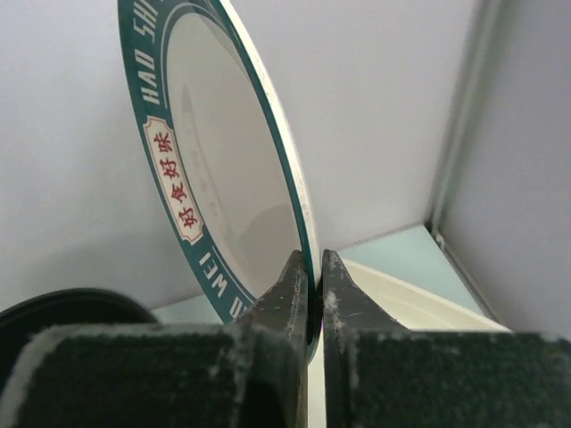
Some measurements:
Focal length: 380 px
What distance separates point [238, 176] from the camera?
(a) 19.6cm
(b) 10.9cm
a
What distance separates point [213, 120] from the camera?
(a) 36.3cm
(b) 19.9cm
b
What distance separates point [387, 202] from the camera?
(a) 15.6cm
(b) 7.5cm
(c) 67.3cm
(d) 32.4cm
c
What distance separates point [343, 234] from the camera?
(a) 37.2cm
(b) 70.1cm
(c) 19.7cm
b
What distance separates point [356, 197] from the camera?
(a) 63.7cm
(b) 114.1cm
a
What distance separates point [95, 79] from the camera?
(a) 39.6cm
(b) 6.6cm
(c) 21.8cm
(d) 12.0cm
a
